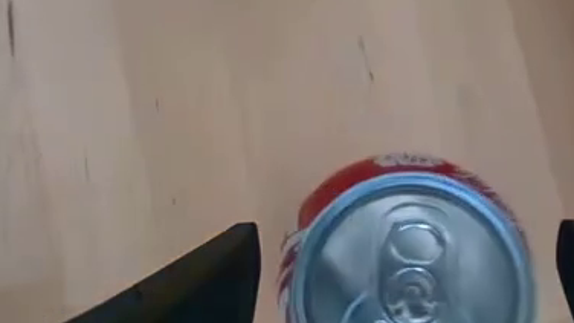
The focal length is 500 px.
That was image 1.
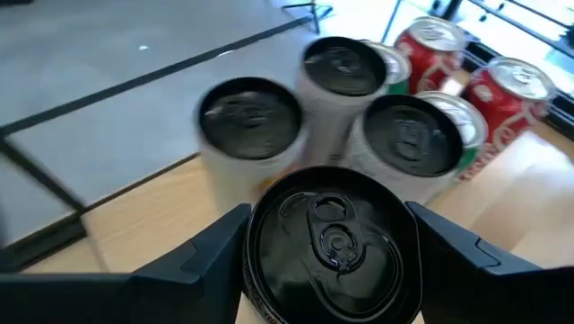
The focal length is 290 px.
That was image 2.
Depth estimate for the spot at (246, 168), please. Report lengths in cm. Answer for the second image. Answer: 14.2
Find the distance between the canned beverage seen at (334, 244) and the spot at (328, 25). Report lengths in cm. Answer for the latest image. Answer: 232.7
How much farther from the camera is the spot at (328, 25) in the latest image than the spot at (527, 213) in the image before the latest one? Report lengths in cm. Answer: 192.3
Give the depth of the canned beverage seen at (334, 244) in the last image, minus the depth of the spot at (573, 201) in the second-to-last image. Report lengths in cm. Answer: -13.1
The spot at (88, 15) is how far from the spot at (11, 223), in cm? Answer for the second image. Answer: 144.0
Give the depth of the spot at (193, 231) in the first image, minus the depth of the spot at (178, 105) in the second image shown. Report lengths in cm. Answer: -125.6
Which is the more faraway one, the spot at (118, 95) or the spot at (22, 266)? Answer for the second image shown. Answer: spot at (118, 95)
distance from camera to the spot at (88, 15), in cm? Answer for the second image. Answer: 184.5
